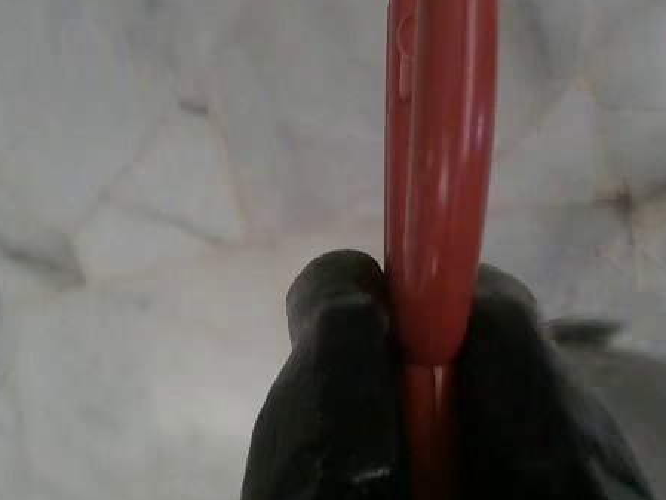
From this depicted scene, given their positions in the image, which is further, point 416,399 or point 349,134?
point 349,134

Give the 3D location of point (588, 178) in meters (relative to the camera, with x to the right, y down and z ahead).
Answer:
(0.263, -0.073, 0.608)

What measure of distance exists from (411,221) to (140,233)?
0.670 metres

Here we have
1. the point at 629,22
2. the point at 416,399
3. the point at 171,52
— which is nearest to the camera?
the point at 416,399

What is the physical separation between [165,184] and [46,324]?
8.55 inches

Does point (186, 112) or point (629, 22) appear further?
point (186, 112)

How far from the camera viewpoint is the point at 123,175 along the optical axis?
2.278 ft

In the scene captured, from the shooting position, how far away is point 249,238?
678mm

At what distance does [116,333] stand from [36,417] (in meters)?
0.143

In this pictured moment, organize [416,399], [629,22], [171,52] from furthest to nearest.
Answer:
1. [171,52]
2. [629,22]
3. [416,399]

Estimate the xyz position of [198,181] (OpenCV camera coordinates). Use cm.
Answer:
(-15.0, -7.7, 68.2)

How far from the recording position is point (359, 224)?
65.8 cm

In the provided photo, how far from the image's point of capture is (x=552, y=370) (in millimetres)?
64

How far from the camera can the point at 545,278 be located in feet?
2.030

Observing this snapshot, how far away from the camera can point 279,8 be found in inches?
25.77

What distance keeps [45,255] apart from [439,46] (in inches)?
29.12

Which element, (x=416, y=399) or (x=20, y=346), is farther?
(x=20, y=346)

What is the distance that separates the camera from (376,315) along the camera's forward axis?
0.070 m

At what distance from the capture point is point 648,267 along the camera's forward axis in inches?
23.73

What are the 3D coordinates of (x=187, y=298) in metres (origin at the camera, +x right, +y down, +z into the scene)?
(-0.162, 0.055, 0.692)

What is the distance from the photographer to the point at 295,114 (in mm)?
661

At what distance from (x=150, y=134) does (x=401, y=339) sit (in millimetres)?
669

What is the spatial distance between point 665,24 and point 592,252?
0.244 m
